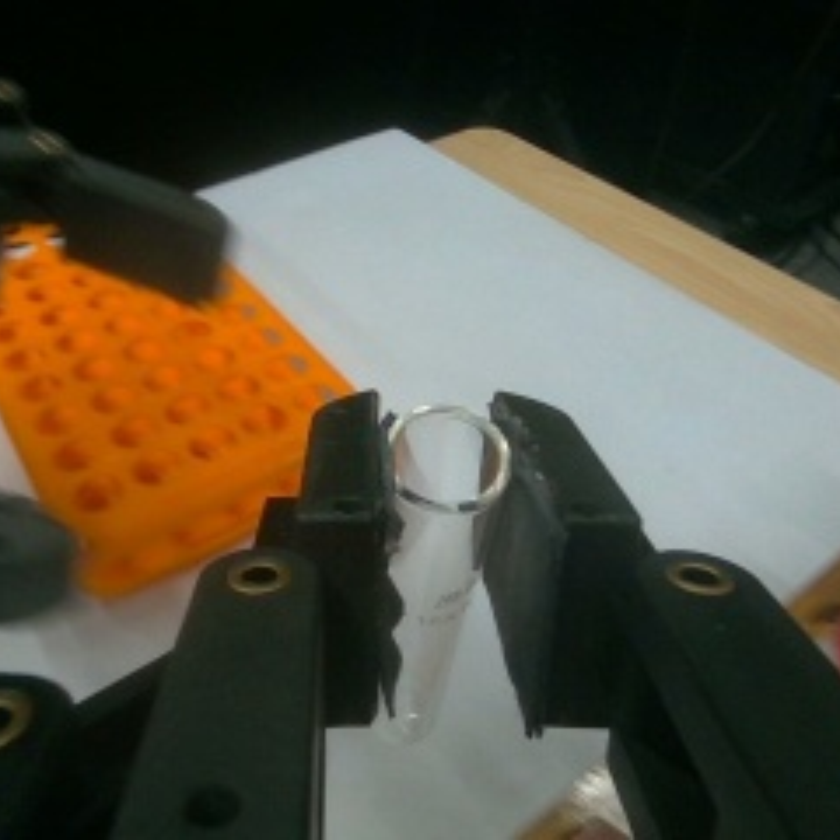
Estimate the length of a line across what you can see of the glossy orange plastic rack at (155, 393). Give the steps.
Real size ≈ 12.2 cm
Edge pixels: (18, 447), (273, 308)
Size in the image = sqrt((273 - 18)^2 + (447 - 308)^2) = 290 px
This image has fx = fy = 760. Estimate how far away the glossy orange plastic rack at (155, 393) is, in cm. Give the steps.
Distance = focal length * real size / size in the image = 760 * 12.2 / 290 = 32.0 cm
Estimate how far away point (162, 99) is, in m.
0.98
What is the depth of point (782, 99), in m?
1.33
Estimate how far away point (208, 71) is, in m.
1.03
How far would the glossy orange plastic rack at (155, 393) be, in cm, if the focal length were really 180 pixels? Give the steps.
Distance = focal length * real size / size in the image = 180 * 12.2 / 290 = 7.6 cm
